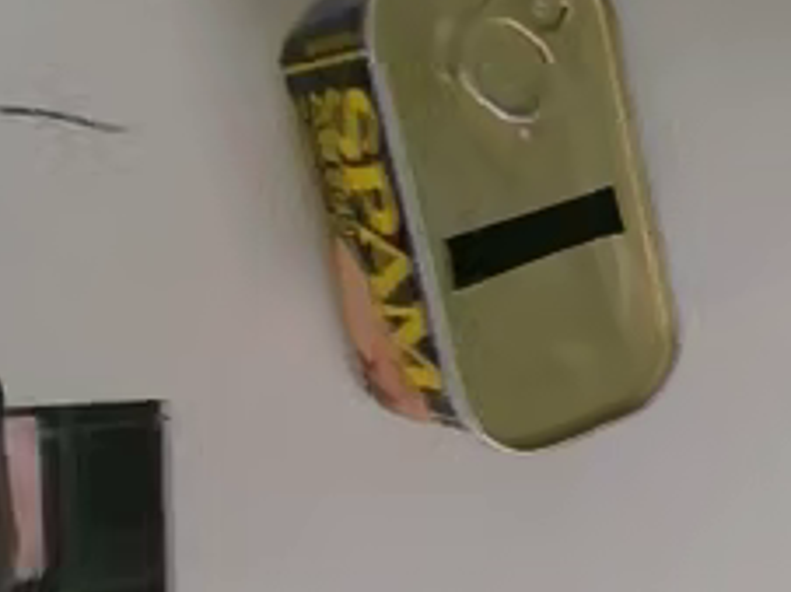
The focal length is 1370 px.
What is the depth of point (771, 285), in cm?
36.1
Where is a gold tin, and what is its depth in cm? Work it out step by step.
Location: (523, 190)
Endpoints: (326, 232), (643, 158)
Span in the image = sqrt((643 - 326)^2 + (232 - 158)^2) = 326 px
Actual span ≈ 6.5 cm
Depth = focal length * actual span / span in the image = 1370 * 6.5 / 326 = 27.3 cm
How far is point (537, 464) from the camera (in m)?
0.321
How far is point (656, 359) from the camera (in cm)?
27.7
